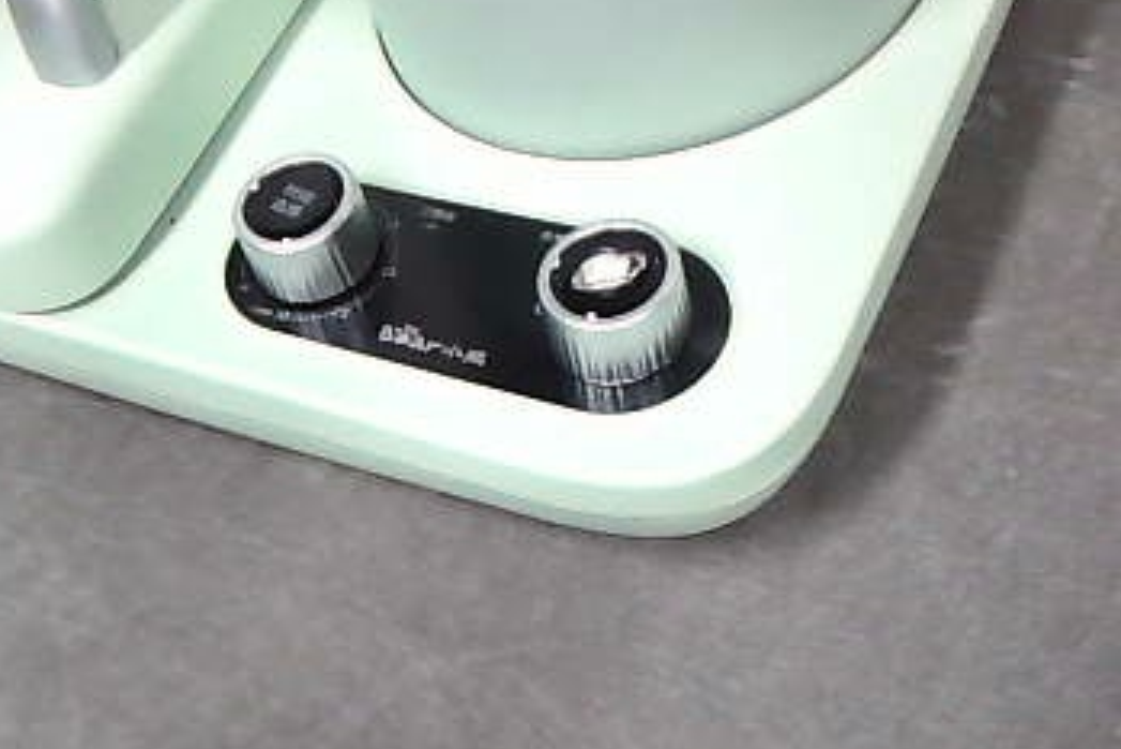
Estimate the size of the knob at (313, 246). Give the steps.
Actual span ≈ 3.7 cm
Opposite edges: (273, 164), (337, 293)
Span in pixels = √((337 - 273)² + (293 - 164)²) = 144 px
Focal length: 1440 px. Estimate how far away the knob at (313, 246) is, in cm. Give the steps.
Depth = focal length × actual span / span in pixels = 1440 × 3.7 / 144 = 37.0 cm
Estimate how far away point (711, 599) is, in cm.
36.2
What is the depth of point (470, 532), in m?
0.390
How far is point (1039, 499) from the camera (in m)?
0.353
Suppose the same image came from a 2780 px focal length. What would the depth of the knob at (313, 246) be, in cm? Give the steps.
Depth = focal length × actual span / span in pixels = 2780 × 3.7 / 144 = 71.4 cm
